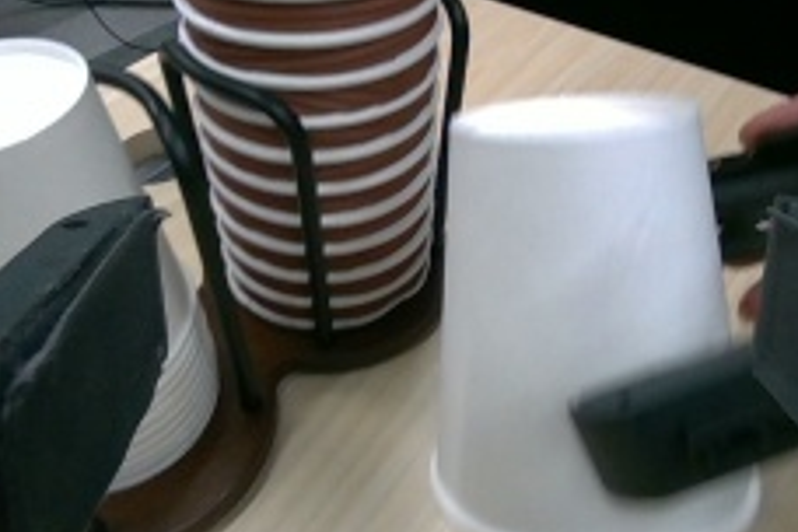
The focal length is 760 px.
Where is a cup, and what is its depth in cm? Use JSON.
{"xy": [586, 299], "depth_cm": 14.7}
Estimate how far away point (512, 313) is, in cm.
15.2
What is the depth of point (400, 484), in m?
0.264
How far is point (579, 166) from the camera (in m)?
0.144
